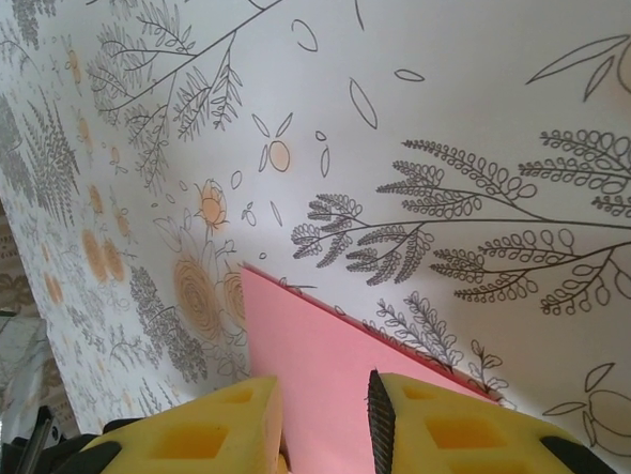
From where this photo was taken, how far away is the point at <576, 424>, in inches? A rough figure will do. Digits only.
3

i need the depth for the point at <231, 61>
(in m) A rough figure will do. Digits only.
0.13

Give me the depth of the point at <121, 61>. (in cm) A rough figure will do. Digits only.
18

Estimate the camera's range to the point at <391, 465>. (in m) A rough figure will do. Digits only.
0.07

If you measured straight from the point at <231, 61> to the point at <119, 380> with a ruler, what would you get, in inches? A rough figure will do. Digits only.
12

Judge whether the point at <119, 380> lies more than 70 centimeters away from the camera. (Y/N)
N

